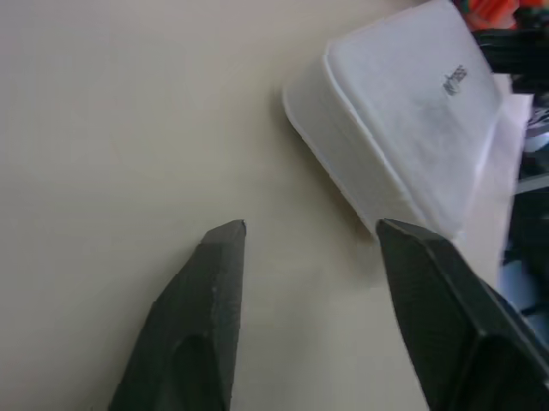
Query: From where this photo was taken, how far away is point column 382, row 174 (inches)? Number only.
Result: 4.4
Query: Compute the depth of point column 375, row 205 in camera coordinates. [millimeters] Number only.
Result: 121
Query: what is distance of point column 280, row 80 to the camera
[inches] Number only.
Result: 5.2
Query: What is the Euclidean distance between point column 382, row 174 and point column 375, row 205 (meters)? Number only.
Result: 0.014
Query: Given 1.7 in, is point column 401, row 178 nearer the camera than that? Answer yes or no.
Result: No
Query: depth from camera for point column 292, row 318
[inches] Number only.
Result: 3.9
